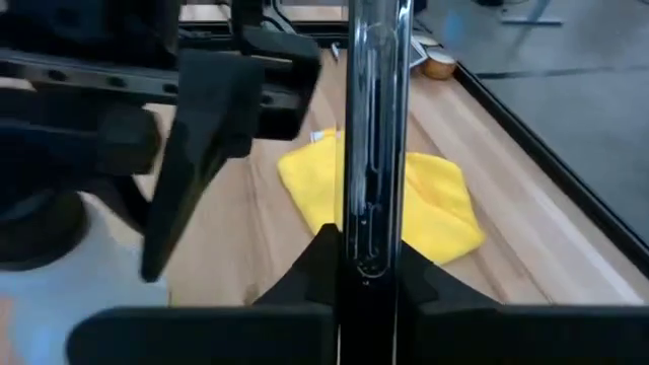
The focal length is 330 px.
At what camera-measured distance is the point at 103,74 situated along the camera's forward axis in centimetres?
12.0

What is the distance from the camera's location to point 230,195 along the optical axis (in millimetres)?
371

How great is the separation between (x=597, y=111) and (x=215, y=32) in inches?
99.60

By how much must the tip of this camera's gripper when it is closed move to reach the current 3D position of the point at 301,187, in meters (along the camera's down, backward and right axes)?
(-0.015, -0.275, -0.037)

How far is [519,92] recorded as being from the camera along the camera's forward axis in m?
2.14

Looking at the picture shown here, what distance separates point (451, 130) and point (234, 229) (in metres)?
0.36

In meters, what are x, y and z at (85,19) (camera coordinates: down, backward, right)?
(-0.059, -0.117, -0.086)

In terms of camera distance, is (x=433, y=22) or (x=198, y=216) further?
(x=433, y=22)

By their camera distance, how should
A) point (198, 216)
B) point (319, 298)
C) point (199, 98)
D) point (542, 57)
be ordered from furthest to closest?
point (542, 57)
point (198, 216)
point (199, 98)
point (319, 298)

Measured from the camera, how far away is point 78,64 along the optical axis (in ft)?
0.39

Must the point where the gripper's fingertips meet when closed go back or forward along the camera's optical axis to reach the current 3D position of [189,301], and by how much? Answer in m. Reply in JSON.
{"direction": "forward", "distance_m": 0.182}

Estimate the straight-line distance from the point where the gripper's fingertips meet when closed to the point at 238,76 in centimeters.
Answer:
6.7

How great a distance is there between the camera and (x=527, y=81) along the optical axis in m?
2.25

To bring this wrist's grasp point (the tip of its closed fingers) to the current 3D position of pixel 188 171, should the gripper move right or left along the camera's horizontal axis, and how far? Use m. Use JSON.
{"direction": "left", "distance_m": 0.053}

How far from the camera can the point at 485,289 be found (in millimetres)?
339

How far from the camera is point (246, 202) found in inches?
14.50

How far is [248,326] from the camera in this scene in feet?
0.11

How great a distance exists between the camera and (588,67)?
2492 mm

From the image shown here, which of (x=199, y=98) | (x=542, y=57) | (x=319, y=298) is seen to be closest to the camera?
(x=319, y=298)

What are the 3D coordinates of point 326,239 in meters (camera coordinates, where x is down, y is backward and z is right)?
(0.015, -0.090, 0.000)

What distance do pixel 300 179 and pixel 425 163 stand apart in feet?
0.56

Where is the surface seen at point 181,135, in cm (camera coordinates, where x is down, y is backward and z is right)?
(-1.5, -10.2, -4.5)

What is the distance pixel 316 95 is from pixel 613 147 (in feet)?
7.22

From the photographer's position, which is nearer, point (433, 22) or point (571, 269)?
point (571, 269)

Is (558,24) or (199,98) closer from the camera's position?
(199,98)

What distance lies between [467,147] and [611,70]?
2.95 m

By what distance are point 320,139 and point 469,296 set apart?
389 millimetres
